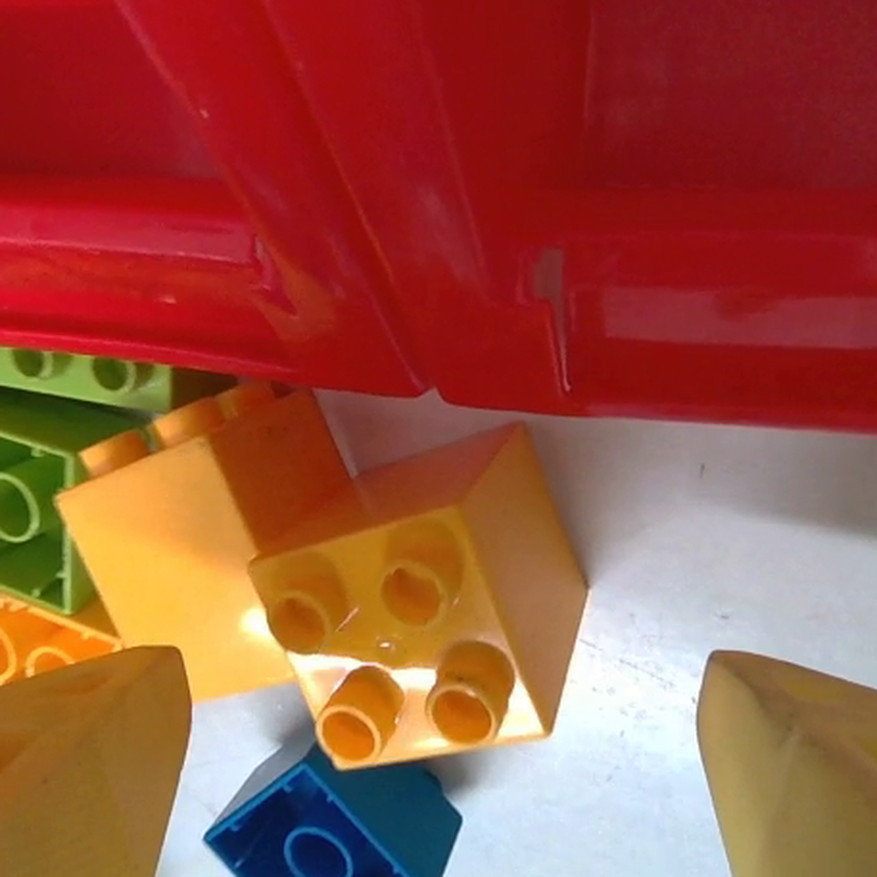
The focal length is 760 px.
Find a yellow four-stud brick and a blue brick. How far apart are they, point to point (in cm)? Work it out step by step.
Yellow four-stud brick: pixel (419, 618), depth ~ 9.0 cm
Blue brick: pixel (332, 829), depth ~ 12.7 cm
Difference across the image ~ 4.8 cm
Depth difference = 12.7 - 9.0 = 3.7 cm
Total distance = sqrt(difference across the image**2 + depth difference**2) = sqrt(4.8**2 + 3.7**2) = 6.1 cm
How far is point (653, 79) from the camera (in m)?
0.100
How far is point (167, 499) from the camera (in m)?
0.108
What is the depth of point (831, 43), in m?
0.093
